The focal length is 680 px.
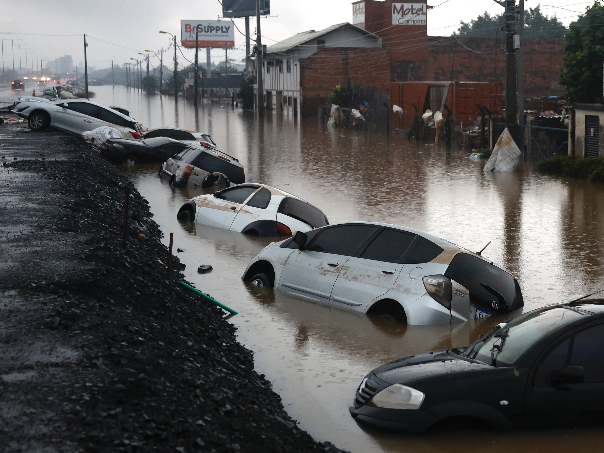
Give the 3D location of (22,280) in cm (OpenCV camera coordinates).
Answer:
(-329, 63, 798)

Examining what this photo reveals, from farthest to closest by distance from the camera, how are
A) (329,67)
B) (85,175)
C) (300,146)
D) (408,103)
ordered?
(329,67) > (408,103) > (300,146) > (85,175)

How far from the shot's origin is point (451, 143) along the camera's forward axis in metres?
38.5

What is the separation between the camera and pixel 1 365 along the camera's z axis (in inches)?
217

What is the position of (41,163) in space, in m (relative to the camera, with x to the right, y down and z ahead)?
(-7.44, -1.80, 19.39)

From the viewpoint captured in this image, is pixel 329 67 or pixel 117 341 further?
pixel 329 67

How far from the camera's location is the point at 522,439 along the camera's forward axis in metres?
5.75

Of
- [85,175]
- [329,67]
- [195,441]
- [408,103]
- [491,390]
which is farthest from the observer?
[329,67]

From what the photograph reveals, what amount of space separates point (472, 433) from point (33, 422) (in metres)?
3.57

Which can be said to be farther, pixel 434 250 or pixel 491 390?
pixel 434 250

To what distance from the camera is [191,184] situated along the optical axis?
22953 millimetres

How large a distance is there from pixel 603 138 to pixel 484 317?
718 inches

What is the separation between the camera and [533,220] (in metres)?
17.8

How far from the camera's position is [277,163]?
101ft

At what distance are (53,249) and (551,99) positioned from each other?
42.8 metres

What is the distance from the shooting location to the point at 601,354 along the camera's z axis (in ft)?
18.5

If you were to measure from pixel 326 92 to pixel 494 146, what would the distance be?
38.4 metres

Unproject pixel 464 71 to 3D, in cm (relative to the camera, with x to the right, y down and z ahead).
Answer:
(1823, -1737, 7631)

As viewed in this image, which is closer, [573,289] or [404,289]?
[404,289]

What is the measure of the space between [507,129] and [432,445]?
2388cm

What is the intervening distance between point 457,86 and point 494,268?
110ft

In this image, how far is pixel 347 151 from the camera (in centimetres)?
3641

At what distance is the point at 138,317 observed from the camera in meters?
7.26
